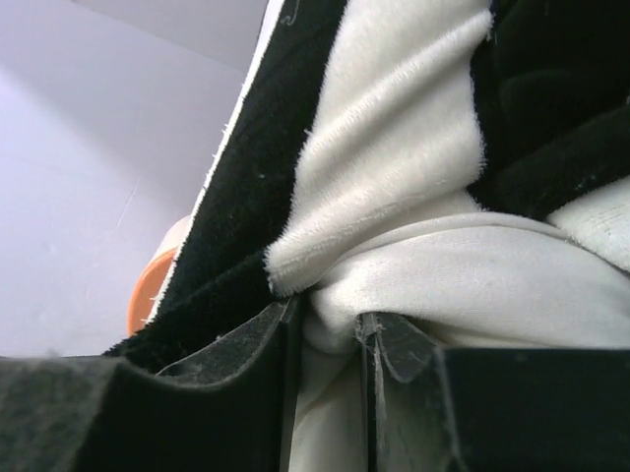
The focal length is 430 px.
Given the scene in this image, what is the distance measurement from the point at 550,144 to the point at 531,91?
0.056 ft

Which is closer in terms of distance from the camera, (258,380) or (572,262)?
(258,380)

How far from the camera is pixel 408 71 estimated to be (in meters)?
0.12

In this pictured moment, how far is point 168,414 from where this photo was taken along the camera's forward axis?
4.8 centimetres

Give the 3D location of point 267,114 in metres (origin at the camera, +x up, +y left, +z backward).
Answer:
(0.036, 0.014, -0.128)

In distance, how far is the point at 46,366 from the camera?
0.04 metres

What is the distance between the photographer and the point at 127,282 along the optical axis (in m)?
0.76

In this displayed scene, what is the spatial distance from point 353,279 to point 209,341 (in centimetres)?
4.3

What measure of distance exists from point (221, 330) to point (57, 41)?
2.789ft

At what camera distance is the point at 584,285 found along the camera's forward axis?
105 millimetres

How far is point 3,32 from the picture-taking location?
748 mm

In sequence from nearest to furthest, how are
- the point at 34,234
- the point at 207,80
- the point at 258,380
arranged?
1. the point at 258,380
2. the point at 34,234
3. the point at 207,80

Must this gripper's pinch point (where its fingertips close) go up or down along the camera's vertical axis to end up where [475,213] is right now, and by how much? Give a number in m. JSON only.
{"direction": "up", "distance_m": 0.026}

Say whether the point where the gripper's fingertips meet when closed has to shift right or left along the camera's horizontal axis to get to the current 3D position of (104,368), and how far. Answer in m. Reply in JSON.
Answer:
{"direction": "left", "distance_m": 0.024}

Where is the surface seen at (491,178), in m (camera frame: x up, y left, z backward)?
(0.017, -0.053, -0.124)

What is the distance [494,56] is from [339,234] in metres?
0.07

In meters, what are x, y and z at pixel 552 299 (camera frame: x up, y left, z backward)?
(-0.016, -0.060, -0.103)

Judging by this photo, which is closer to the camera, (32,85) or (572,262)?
(572,262)

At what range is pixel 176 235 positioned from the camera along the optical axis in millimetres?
644

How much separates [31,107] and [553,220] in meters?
0.85

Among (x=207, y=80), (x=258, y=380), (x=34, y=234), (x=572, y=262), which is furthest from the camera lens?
(x=207, y=80)

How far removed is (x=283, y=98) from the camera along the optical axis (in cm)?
12.8

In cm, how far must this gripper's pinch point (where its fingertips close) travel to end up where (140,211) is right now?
70.5

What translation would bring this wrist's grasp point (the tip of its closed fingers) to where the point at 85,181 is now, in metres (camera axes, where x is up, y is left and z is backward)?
(0.112, 0.393, -0.609)

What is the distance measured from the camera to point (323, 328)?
4.69 inches

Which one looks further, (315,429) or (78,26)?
(78,26)

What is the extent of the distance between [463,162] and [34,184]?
794 mm
